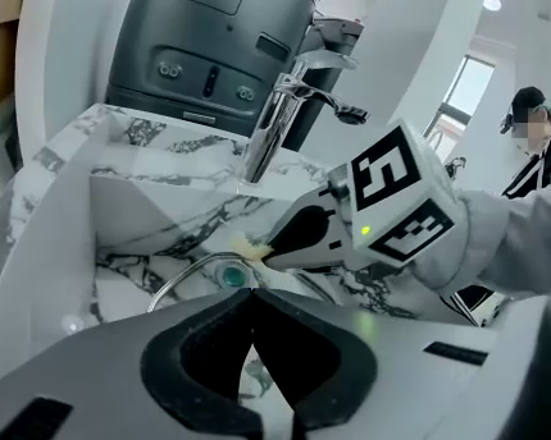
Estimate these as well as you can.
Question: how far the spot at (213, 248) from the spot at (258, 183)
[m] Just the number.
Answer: 0.127

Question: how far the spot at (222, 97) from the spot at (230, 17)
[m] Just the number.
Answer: 0.231

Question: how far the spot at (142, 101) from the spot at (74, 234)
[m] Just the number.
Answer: 0.476

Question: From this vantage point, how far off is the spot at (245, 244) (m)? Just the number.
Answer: 0.240

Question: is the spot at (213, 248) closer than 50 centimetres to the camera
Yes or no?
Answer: Yes.

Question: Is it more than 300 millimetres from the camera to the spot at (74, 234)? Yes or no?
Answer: No.

